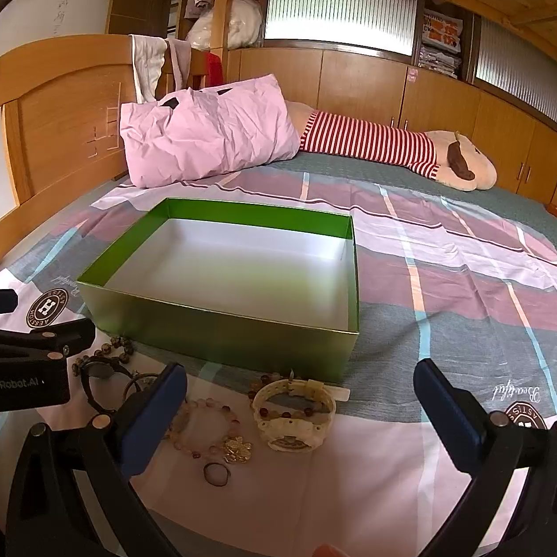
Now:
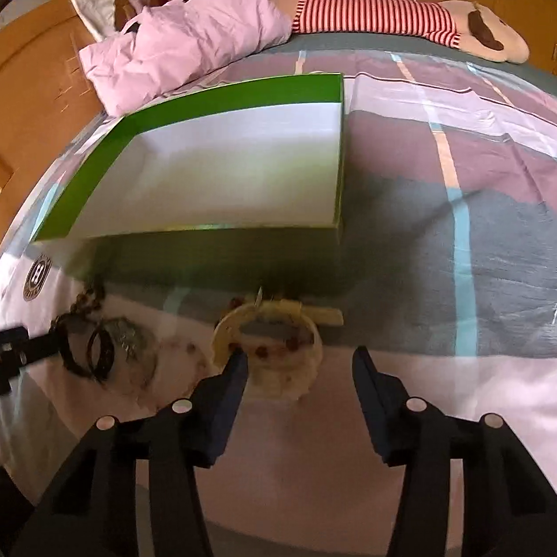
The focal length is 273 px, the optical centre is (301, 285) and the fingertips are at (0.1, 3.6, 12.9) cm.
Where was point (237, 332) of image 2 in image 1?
[266, 401]
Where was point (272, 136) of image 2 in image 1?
[286, 254]
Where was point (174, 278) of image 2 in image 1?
[206, 353]
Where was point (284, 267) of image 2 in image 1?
[303, 357]
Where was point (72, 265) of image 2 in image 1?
[99, 314]
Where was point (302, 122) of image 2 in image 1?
[313, 248]
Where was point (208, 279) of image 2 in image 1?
[238, 359]
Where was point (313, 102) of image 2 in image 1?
[326, 235]
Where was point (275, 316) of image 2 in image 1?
[300, 391]
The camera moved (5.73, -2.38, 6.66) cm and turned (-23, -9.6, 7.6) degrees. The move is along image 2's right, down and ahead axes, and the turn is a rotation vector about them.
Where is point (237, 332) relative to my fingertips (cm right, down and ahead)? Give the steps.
In image 1: (266, 401)
Lens distortion: small
With the camera's turn undone = (266, 401) rotated by (23, 9.6, -7.6) degrees = (321, 285)
Parallax in x = 321 - 237 = 84 px
Pixels from centre = 321 - 301 = 20 px
Depth = (focal length · move right - pixels from centre · move ahead) / parallax = (273 · 5.73 - 20 · 6.66) / 84 = (1564.29 - 133.2) / 84 = 1431.09 / 84 = 17.0 cm
Right of the camera ≈ -4.1 cm
Down from the camera ≈ 3.1 cm
From the fingertips = (right, down, depth) - fingertips = (-4.1, 3.1, 17.0) - (0.1, 3.6, 12.9) = (-4.2, -0.5, 4.1) cm
Between the fingers? no
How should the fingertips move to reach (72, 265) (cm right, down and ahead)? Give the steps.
In image 1: (99, 314)
Lens distortion: too large to triangulate
Depth ≈ 18.8 cm
Right of the camera ≈ -21.5 cm
Down from the camera ≈ -1.9 cm
From the fingertips = (right, down, depth) - fingertips = (-21.5, -1.9, 18.8) - (0.1, 3.6, 12.9) = (-21.6, -5.5, 5.9) cm
Between the fingers? no
